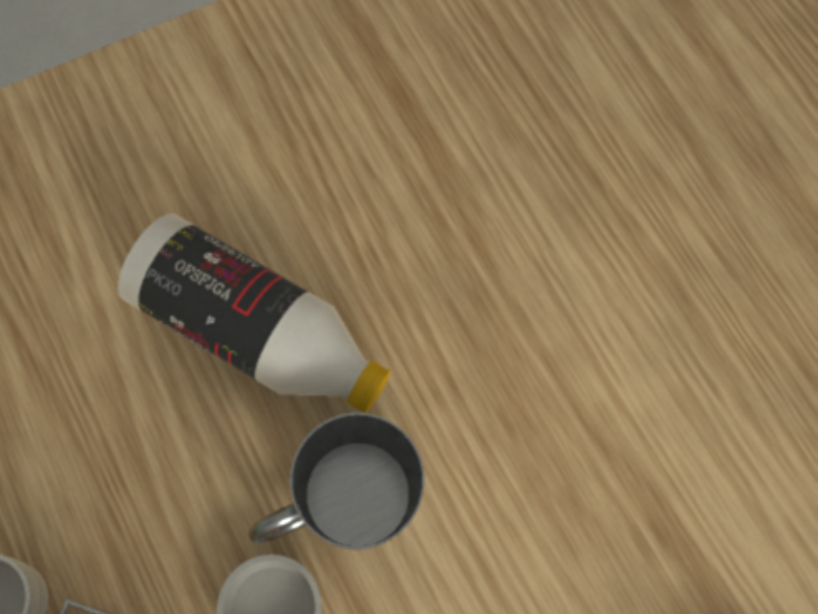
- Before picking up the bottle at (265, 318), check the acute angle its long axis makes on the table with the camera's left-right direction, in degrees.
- 30°
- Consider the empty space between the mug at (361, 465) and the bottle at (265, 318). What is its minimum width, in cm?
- 1.0 centimeters
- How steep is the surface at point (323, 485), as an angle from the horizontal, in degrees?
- 0°
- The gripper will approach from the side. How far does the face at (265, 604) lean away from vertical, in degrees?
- 90°
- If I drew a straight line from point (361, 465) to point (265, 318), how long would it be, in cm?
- 11.1 centimeters
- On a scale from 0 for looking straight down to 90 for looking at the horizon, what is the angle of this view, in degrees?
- 19°
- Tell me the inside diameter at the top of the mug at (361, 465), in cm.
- 7.0 centimeters
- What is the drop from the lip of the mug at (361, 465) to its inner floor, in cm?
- 6.7 centimeters
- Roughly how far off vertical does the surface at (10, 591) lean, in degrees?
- 90°
